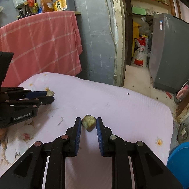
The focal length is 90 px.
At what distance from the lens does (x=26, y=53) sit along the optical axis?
9.28 inches

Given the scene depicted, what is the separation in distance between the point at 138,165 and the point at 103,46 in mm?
582

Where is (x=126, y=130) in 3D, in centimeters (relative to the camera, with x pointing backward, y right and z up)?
(-11.7, 4.8, -5.3)

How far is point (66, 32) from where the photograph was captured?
0.359 metres

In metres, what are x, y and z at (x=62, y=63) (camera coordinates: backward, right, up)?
(-0.429, -0.166, 0.166)

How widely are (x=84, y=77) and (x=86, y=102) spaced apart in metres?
0.621

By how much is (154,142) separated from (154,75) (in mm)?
992

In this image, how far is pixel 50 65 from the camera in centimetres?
37.1

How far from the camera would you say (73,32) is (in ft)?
1.325

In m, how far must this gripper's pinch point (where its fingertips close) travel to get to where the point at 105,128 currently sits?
0.043

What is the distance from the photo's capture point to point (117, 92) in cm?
18.2

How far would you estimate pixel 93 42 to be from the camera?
0.508m

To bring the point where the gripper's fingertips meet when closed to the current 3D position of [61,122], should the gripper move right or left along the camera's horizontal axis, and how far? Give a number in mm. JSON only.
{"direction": "left", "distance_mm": 46}

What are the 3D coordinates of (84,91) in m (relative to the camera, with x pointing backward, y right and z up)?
(-0.191, -0.021, 0.006)

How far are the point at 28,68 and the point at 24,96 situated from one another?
192 mm

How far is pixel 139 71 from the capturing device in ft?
3.780

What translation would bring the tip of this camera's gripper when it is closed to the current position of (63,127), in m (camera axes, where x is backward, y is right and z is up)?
(-0.003, -0.040, -0.013)

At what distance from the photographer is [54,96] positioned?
0.630 ft

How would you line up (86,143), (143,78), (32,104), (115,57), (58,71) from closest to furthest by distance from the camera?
(86,143) → (32,104) → (58,71) → (115,57) → (143,78)

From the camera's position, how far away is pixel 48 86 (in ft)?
0.709

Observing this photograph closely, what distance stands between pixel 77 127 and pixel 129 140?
7.4 cm

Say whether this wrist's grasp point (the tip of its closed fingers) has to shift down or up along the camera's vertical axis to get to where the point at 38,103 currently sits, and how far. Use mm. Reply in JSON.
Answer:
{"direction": "up", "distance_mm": 24}

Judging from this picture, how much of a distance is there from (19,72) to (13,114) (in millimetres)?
257

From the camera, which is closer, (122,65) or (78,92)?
(78,92)

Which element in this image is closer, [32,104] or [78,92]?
[32,104]

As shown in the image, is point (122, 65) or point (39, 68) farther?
point (122, 65)

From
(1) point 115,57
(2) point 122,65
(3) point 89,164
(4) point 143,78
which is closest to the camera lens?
(3) point 89,164
